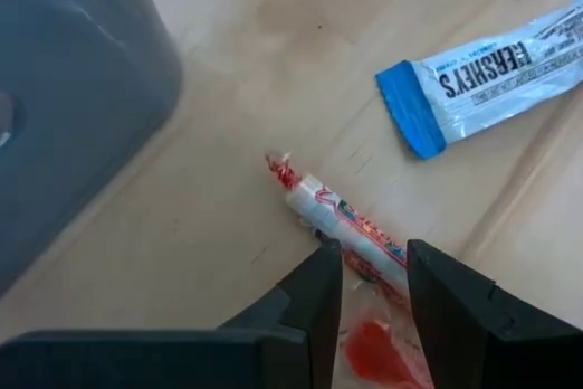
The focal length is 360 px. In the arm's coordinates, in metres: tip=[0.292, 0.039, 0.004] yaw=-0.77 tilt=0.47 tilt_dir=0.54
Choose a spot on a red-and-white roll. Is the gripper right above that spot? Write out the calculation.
Red-and-white roll: at (340, 215)
Going straight down, the gripper lands at: (372, 253)
Gap right in the image ≈ -0.010 m
Gap up in the image ≈ 0.011 m
Image right, in the arm's axes = (cos(yaw), sin(yaw)) = (cos(-0.77), sin(-0.77)) = (0.718, -0.696)
Image up, in the arm's axes = (-sin(yaw), cos(yaw)) = (0.696, 0.718)
Move = gap right * image right + gap up * image up = -0.010 * (0.718, -0.696) + 0.011 * (0.696, 0.718) = (0.000, 0.015) m
Target = tip + move = (0.292, 0.039) + (0.000, 0.015) = (0.292, 0.054) m
Length of the move = sqrt(0.000^2 + 0.015^2) = 0.015 m
Lined up (within 0.02 m)? 0.015 < 0.02, so yes
